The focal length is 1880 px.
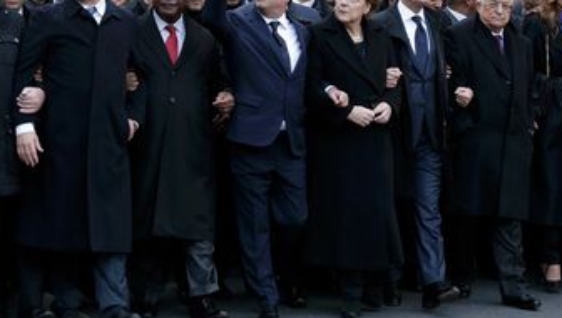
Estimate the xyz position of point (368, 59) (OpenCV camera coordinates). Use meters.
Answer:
(0.55, -0.62, 11.74)

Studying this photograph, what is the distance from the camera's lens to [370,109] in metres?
11.7

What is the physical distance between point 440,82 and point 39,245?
2.86 meters

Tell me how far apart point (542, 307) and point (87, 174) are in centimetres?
326

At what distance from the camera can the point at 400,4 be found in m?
12.2

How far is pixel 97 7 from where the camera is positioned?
36.6 ft

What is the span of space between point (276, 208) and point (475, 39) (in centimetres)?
180

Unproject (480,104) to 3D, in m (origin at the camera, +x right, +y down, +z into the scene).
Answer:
(1.31, -0.36, 12.39)

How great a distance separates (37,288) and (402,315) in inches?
92.3

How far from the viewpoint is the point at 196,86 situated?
11515 mm

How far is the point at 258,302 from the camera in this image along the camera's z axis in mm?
11762

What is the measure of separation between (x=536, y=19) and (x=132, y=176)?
3329 millimetres

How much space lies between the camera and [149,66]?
447 inches

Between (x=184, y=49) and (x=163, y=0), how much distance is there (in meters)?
0.32

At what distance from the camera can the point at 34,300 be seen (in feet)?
37.1

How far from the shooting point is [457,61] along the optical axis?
40.8ft

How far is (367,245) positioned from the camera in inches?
463

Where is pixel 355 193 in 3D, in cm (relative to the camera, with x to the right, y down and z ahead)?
(47, 21, 1181)
